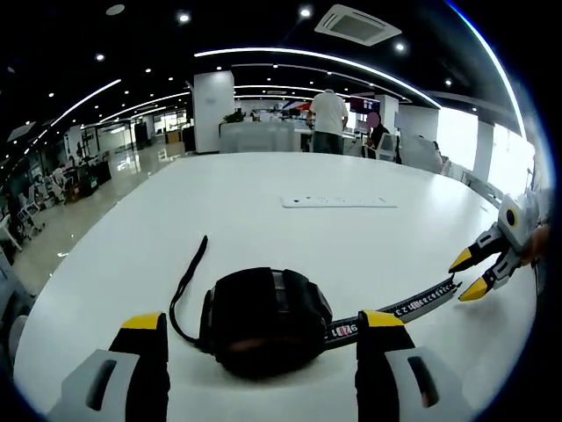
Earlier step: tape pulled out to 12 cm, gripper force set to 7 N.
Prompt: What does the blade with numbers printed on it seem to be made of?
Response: Thin, flexible metal

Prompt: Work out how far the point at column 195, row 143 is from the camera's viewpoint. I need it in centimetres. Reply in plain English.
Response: That's 481.1 centimeters.

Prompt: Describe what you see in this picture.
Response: Grippers with yellow tips are around a black tape measure on a white table, with its tape partly pulled out, in a large office with a black ceiling and people in the background.

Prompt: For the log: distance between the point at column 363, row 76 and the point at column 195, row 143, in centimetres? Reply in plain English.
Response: 542.2 centimeters

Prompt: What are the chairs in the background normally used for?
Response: Sitting on

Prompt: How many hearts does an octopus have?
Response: An octopus has three hearts.

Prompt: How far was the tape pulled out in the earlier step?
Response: The tape was pulled out to 12 cm.

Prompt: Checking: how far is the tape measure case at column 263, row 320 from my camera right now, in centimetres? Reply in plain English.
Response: About 8.4 centimeters from the camera.

